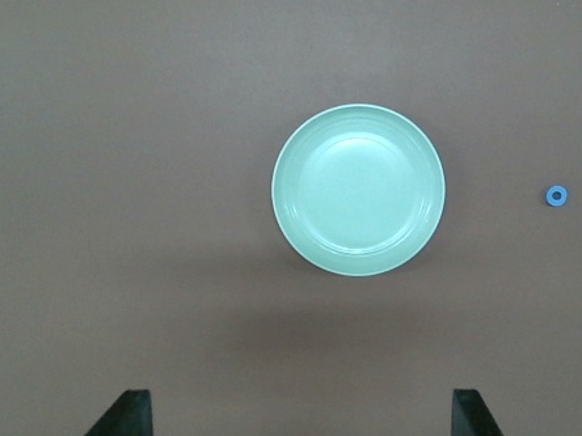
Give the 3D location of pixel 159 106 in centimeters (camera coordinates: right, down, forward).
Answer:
(-15.1, -12.9, 59.8)

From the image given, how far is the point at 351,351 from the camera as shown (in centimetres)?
63.0

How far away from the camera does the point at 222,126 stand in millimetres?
597

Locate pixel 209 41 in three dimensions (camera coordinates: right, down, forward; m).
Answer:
(-0.092, -0.201, 0.583)

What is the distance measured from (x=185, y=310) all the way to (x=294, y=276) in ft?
0.459

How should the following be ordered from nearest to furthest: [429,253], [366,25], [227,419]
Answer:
[366,25] < [429,253] < [227,419]

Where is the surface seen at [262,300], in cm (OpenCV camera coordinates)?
(-3.3, 10.1, 62.7)

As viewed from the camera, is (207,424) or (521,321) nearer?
(521,321)

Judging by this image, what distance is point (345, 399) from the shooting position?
2.103 feet

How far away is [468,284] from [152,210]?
0.392 meters

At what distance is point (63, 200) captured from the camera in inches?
24.54

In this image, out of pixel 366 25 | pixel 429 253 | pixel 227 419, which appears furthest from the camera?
pixel 227 419

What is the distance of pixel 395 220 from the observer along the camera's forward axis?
0.595m

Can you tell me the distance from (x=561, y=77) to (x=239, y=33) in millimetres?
377

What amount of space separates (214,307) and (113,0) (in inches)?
14.67

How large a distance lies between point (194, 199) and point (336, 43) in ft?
0.805

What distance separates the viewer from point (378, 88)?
22.78 inches

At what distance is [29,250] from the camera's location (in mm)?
636

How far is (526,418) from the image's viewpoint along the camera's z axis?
63.0 centimetres

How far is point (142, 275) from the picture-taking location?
63.2 cm

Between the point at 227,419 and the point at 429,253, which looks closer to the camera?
the point at 429,253

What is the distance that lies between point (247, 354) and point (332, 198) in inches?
8.73

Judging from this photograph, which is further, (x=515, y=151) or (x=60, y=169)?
(x=60, y=169)
